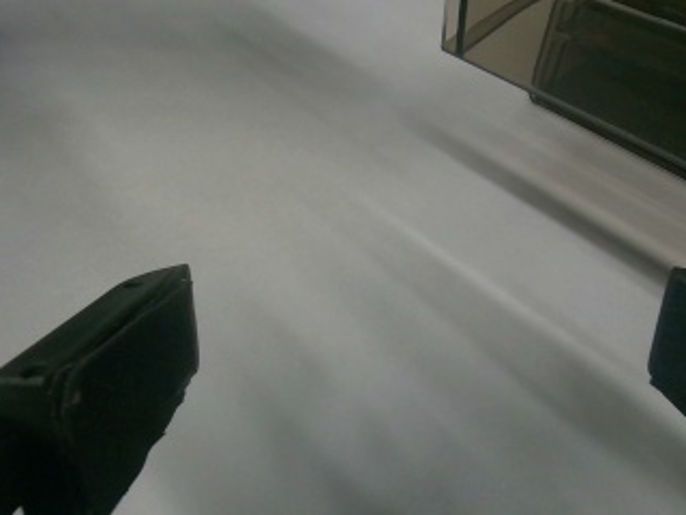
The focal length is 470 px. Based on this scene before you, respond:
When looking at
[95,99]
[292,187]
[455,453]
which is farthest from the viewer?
[95,99]

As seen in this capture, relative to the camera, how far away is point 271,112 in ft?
0.760

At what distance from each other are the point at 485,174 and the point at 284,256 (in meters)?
0.094

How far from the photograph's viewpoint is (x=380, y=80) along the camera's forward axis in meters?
0.244

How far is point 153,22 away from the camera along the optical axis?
0.947 feet

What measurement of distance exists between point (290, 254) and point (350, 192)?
0.039m

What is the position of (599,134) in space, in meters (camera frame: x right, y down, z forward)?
(0.121, -0.058, 0.211)

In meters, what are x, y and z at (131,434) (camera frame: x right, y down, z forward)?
(-0.031, 0.026, 0.071)

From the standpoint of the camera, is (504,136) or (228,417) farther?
(504,136)

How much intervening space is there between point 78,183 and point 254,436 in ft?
0.461

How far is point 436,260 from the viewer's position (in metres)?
0.174

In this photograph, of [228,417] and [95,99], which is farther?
[95,99]

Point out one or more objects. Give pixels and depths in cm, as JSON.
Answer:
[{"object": "box", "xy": [672, 86], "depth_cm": 17.6}]

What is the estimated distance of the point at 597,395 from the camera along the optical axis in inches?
5.52

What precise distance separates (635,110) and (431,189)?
95 mm

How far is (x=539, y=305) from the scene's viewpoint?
0.160 metres

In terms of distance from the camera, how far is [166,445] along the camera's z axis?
0.141 m

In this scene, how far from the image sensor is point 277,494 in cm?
13.1
